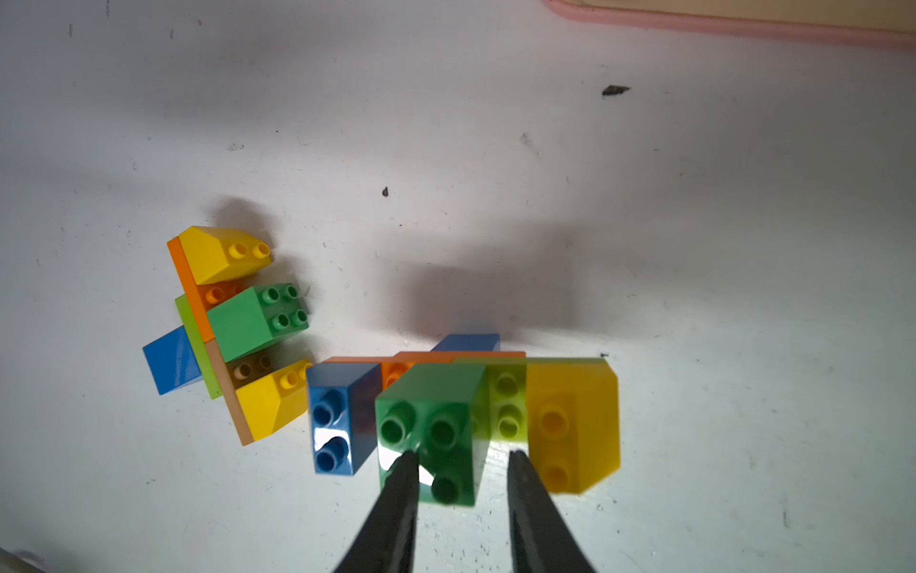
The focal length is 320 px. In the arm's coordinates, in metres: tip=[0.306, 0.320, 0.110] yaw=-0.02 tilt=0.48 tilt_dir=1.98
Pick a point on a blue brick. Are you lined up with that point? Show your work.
Blue brick: at (345, 387)
Spot straight below the gripper: (460, 466)
Gap right in the image: about -0.043 m
Gap up in the image: about 0.016 m
Image right, in the arm's axes = (cos(yaw), sin(yaw)) = (cos(-0.02), sin(-0.02)) = (1.000, -0.020)
Image up, in the arm's axes = (-sin(yaw), cos(yaw)) = (0.020, 1.000)
Move = gap right * image right + gap up * image up = -0.043 * (1.000, -0.020) + 0.016 * (0.020, 1.000) = (-0.043, 0.017) m
New position = tip + move = (0.306, 0.320) + (-0.043, 0.017) = (0.263, 0.337) m
Distance to move = sqrt((-0.043)^2 + 0.017^2) = 0.046 m
Lined up (within 0.02 m)? 0.046 >= 0.02, so no
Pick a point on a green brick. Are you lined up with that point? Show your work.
Green brick: at (262, 315)
Spot straight below the gripper: (460, 466)
Gap right in the image: about -0.133 m
Gap up in the image: about 0.030 m
Image right, in the arm's axes = (cos(yaw), sin(yaw)) = (cos(-0.02), sin(-0.02)) = (1.000, -0.020)
Image up, in the arm's axes = (-sin(yaw), cos(yaw)) = (0.020, 1.000)
Move = gap right * image right + gap up * image up = -0.133 * (1.000, -0.020) + 0.030 * (0.020, 1.000) = (-0.132, 0.033) m
New position = tip + move = (0.306, 0.320) + (-0.132, 0.033) = (0.174, 0.353) m
Distance to move = sqrt((-0.132)^2 + 0.033^2) = 0.136 m
Lined up (within 0.02 m)? 0.136 >= 0.02, so no
